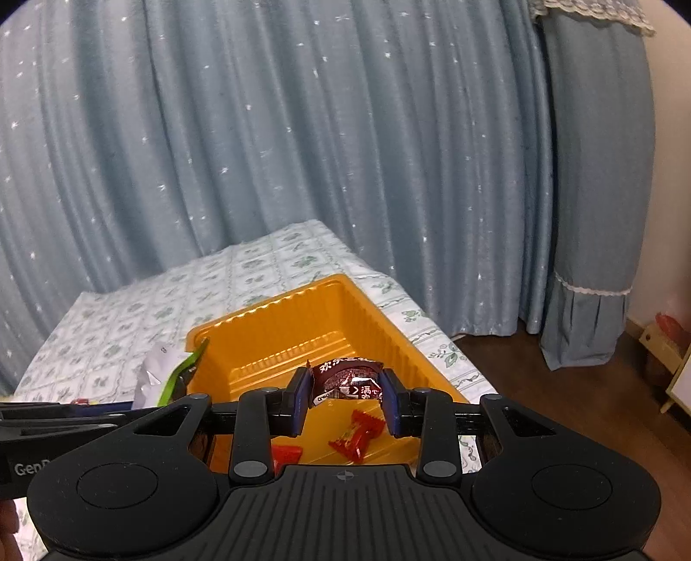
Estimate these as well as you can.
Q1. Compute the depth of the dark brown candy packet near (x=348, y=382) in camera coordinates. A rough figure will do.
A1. Close to 0.14 metres.

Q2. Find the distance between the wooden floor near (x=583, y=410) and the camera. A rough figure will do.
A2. Maybe 0.93 metres.

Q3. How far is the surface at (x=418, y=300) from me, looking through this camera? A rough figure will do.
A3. Looks like 1.10 metres.

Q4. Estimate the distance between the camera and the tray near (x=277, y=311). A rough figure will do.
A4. Somewhere near 0.39 metres.

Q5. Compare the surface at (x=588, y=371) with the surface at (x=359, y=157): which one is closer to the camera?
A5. The nearer one is the surface at (x=359, y=157).

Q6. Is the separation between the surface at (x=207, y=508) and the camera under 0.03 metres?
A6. no

